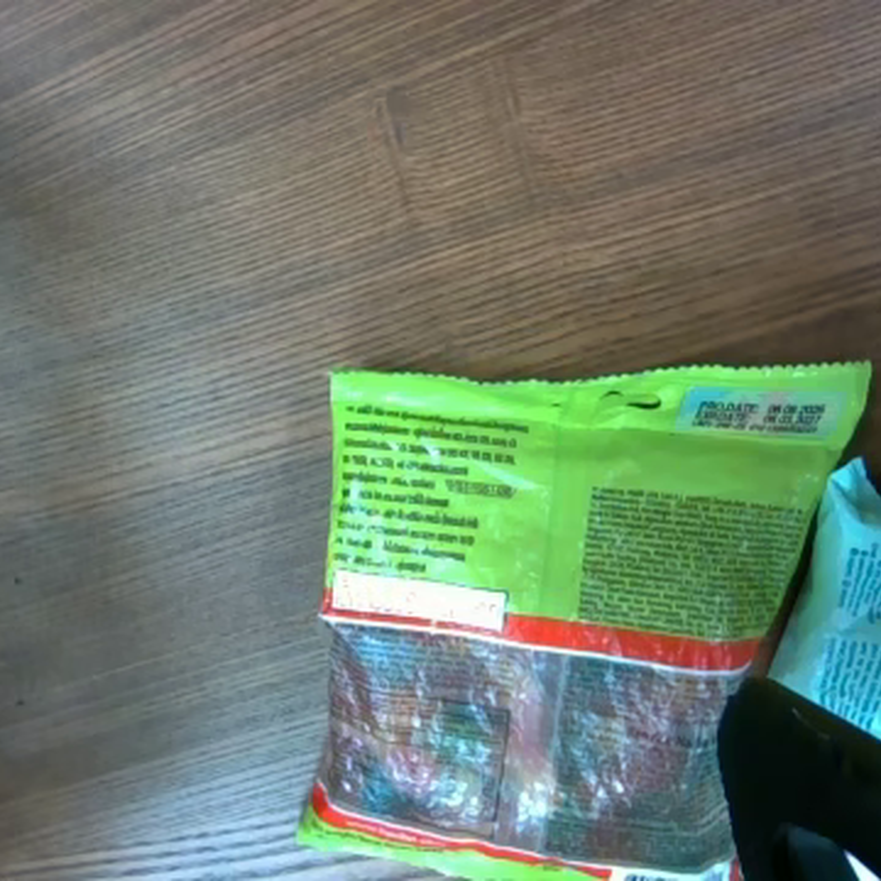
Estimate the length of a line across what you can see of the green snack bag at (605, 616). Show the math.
Actual size: about 12.1 cm
Edges: (327, 595), (764, 628)
Size in the image = sqrt((764 - 327)^2 + (628 - 595)^2) = 438 px
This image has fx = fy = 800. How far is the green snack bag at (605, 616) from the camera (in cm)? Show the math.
Depth = focal length * actual size / size in the image = 800 * 12.1 / 438 = 22.1 cm
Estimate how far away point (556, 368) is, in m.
0.244
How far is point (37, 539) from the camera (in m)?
0.275
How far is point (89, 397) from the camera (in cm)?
26.6
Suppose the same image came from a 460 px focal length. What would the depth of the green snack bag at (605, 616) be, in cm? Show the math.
Depth = focal length * actual size / size in the image = 460 * 12.1 / 438 = 12.7 cm
